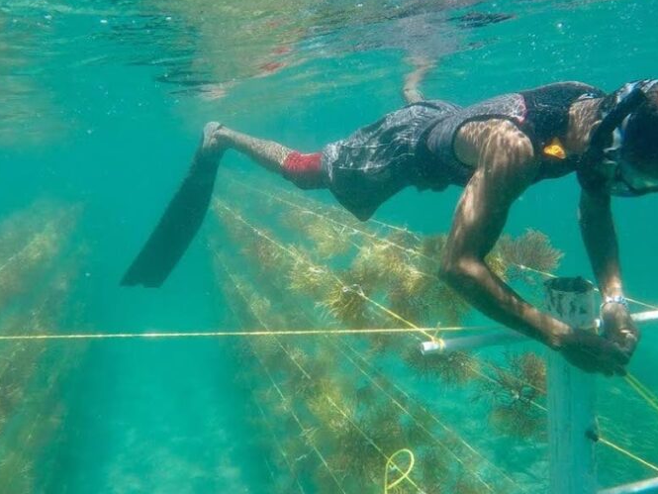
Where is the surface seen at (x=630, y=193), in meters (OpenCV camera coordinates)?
(1.90, -0.34, 3.15)

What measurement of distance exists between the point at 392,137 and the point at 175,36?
12310 millimetres

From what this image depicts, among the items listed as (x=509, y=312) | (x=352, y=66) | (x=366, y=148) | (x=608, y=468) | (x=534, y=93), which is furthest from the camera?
(x=352, y=66)

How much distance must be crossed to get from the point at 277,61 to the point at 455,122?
1808cm

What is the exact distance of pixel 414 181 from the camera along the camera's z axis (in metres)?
4.61

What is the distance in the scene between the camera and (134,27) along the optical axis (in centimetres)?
1341

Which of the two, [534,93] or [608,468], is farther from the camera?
[608,468]

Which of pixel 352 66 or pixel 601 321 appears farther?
pixel 352 66

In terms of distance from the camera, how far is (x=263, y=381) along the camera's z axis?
397 inches

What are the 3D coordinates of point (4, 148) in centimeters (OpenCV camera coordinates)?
(-2659, -821, 4274)

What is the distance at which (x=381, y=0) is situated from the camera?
531 inches

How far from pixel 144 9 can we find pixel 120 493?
10589 millimetres

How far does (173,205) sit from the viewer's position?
6.89m

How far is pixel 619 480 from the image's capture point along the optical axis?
394 inches

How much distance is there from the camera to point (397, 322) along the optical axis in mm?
5880

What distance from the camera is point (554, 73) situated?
3416 cm

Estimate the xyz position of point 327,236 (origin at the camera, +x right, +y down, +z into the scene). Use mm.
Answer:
(-18, -188, 8232)

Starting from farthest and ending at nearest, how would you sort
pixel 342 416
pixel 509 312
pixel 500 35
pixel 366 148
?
pixel 500 35
pixel 342 416
pixel 366 148
pixel 509 312

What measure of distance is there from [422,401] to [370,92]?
987 inches

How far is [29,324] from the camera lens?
10976mm

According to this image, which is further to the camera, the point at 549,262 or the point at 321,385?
the point at 321,385

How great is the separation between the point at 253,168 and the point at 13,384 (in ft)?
199

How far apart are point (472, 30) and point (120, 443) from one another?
1698cm
